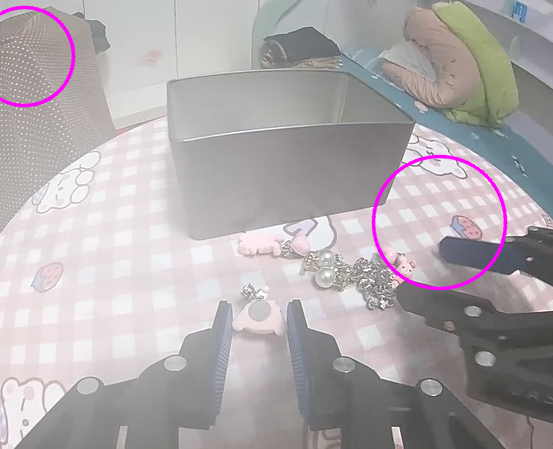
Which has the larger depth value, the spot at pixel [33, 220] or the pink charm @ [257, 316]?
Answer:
the spot at pixel [33, 220]
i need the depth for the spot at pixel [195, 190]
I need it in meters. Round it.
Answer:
0.14 meters
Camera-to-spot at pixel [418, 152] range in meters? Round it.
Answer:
0.27 meters
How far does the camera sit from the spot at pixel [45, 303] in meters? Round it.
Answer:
0.13 meters
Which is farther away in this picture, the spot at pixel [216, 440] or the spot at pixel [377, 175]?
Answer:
the spot at pixel [377, 175]
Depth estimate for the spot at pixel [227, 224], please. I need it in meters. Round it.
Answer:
0.17 meters
